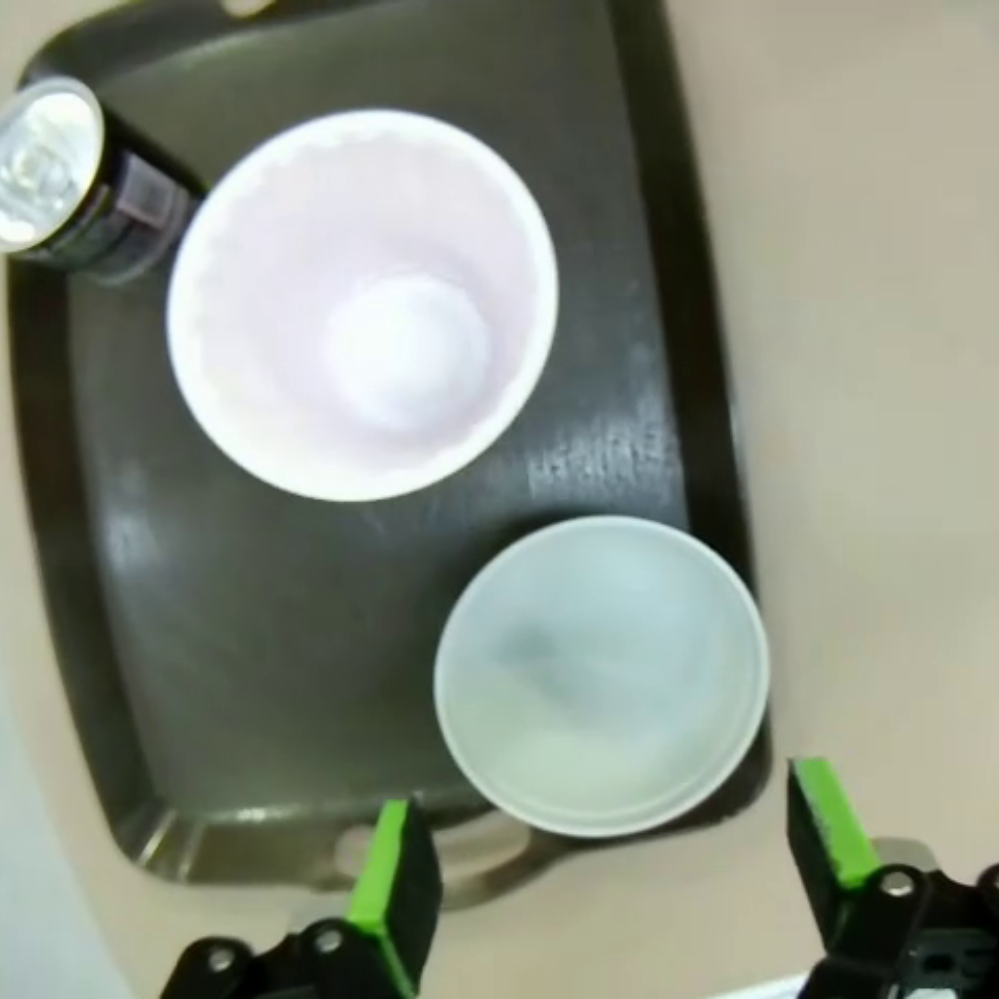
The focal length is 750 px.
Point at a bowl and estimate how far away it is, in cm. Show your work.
Position in the image: (604, 675)
Endpoints: (433, 677), (769, 677)
Apparent size = 769 - 433 = 336 px
Physical size ≈ 12.6 cm
Depth = focal length * physical size / apparent size = 750 * 12.6 / 336 = 28.1 cm
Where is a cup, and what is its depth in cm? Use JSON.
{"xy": [363, 302], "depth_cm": 27.5}
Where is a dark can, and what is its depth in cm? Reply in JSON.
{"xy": [67, 175], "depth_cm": 15.4}
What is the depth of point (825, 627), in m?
0.320
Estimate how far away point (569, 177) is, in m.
0.285
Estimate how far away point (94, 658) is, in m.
0.282
